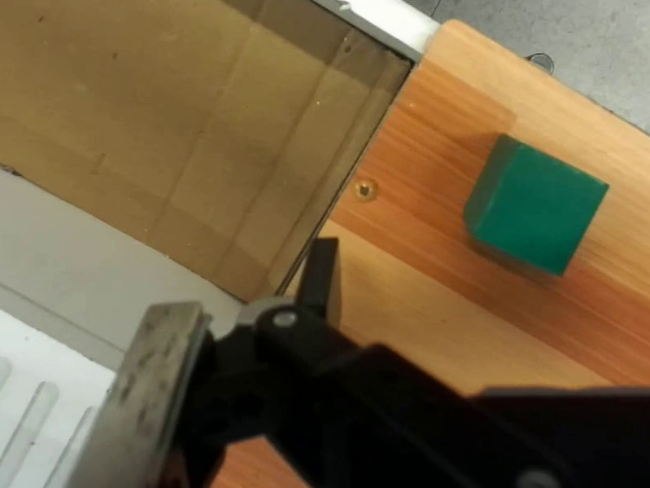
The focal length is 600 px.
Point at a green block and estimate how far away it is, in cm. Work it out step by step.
Pixel: (534, 201)
Endpoints: (507, 254), (555, 159)
Size in the image = √((555 - 507)² + (254 - 159)²) = 106 px
Actual size ≈ 3.1 cm
Distance = focal length · actual size / size in the image = 600 · 3.1 / 106 = 17.5 cm
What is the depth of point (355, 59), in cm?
27.1
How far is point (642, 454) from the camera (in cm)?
8.3
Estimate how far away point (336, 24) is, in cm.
26.9
